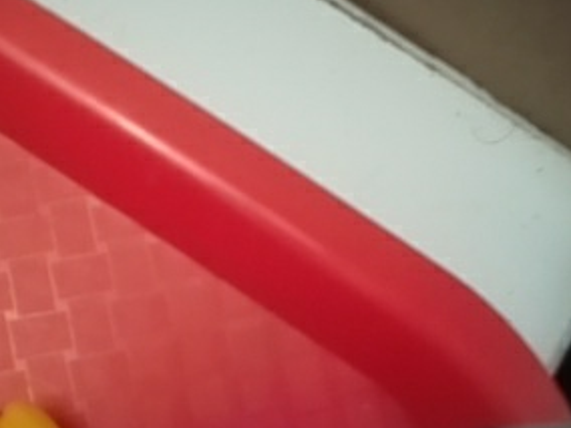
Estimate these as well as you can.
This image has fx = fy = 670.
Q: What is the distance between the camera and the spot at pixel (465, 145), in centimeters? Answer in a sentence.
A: The z-distance from the camera to the spot at pixel (465, 145) is 14.1 centimeters.
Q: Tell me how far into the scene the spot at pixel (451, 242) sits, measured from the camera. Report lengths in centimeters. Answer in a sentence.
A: The z-distance from the camera to the spot at pixel (451, 242) is 13.4 centimeters.
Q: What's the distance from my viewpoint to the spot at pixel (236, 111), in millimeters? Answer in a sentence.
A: The distance between the lens and the spot at pixel (236, 111) is 133 millimeters.
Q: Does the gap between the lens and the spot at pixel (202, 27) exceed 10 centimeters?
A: yes
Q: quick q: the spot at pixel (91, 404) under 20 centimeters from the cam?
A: yes
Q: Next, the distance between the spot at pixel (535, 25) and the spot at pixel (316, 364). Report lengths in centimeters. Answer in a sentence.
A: A straight line from the spot at pixel (535, 25) to the spot at pixel (316, 364) would be 7.0 centimeters long.
